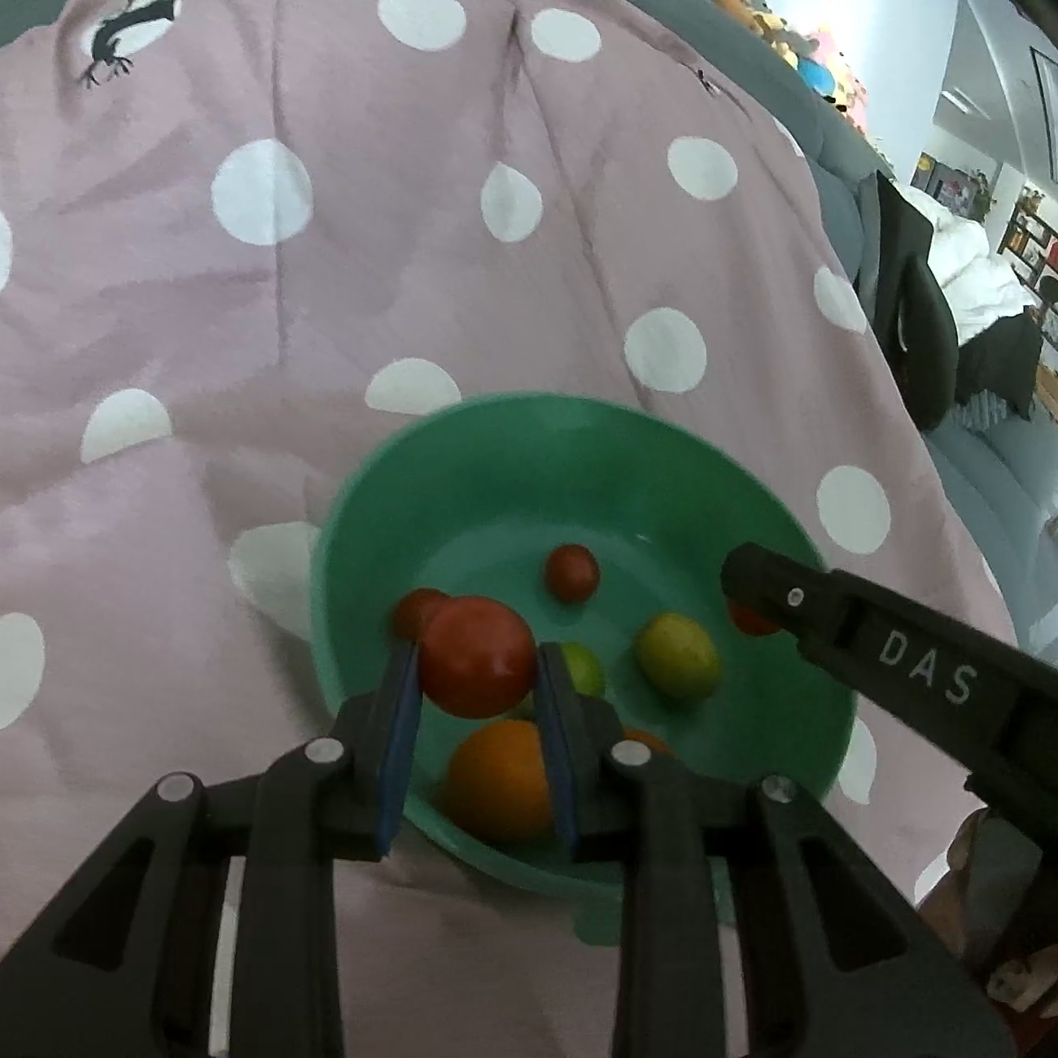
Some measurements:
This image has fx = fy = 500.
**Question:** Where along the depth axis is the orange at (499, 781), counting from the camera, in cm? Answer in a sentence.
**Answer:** The range from the camera to the orange at (499, 781) is 14.9 cm.

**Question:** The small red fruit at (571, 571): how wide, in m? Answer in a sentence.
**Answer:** The small red fruit at (571, 571) is roughly 0.027 m across.

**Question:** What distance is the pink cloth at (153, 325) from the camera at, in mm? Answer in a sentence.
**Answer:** The z-distance from the camera to the pink cloth at (153, 325) is 250 mm.

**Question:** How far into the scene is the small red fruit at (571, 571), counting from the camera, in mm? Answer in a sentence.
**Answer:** The distance from the camera to the small red fruit at (571, 571) is 235 mm.

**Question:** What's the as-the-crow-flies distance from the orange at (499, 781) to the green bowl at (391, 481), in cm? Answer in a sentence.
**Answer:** The green bowl at (391, 481) lies at a distance from the orange at (499, 781) of about 11.6 cm.

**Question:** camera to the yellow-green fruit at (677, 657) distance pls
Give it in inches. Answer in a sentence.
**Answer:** In camera coordinates, the yellow-green fruit at (677, 657) has a depth of 8.0 in.

